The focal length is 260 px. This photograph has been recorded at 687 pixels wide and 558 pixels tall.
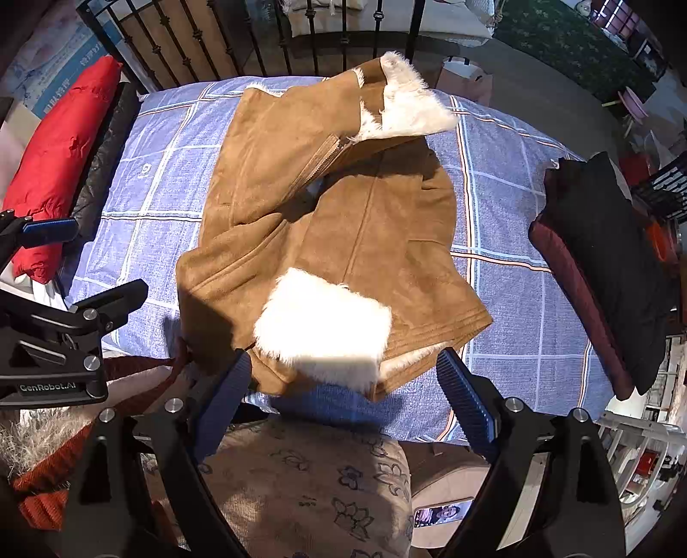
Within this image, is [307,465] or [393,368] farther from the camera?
[393,368]

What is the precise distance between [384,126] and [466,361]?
1.148 feet

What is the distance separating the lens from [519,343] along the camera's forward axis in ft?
1.138

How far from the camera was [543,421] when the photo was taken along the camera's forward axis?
60 millimetres

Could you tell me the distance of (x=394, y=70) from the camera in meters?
0.302

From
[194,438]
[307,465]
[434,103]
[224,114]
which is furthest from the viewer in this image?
[224,114]

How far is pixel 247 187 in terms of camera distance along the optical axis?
0.282 m

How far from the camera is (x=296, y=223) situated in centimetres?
35.6

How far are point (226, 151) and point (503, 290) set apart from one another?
45.9 centimetres

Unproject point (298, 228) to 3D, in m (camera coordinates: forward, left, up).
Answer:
(0.356, 0.059, 0.072)

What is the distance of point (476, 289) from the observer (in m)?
0.366

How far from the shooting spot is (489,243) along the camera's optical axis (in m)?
0.381

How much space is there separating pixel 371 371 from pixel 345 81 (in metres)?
0.360

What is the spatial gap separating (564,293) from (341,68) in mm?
1026

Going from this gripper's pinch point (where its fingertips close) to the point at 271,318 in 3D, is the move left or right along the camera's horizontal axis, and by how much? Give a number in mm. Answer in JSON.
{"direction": "left", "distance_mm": 79}

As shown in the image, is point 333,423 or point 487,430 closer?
point 487,430

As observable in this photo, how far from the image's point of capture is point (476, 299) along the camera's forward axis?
0.315 m

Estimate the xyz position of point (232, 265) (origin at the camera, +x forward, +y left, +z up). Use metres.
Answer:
(0.281, 0.122, 0.017)

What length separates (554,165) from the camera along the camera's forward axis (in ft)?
1.330

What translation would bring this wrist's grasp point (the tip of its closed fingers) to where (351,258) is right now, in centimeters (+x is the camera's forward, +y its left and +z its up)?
(19.9, -1.1, 6.5)

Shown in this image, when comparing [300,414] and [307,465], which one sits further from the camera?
[300,414]

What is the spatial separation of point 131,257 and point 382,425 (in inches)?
20.82

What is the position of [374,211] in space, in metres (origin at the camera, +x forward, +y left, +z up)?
(0.339, -0.044, 0.091)

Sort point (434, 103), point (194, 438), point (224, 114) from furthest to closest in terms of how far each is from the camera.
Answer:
point (224, 114)
point (434, 103)
point (194, 438)

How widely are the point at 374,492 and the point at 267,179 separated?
1.162 feet

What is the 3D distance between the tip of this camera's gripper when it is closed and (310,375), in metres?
0.170

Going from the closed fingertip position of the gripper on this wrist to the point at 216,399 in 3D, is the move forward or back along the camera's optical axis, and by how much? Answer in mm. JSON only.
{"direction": "back", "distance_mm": 48}
